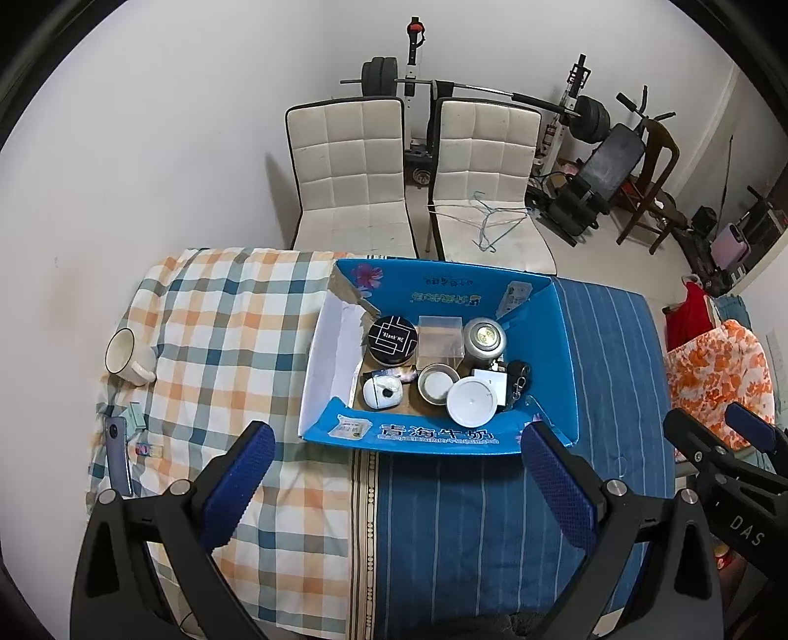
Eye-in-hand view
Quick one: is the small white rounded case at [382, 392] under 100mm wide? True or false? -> True.
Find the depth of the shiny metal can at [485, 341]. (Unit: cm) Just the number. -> 41.8
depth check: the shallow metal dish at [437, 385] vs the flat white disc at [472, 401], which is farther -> shallow metal dish
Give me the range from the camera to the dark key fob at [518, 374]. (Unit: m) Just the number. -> 0.414
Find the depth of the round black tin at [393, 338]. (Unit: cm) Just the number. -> 44.2
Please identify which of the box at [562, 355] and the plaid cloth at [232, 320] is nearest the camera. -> box
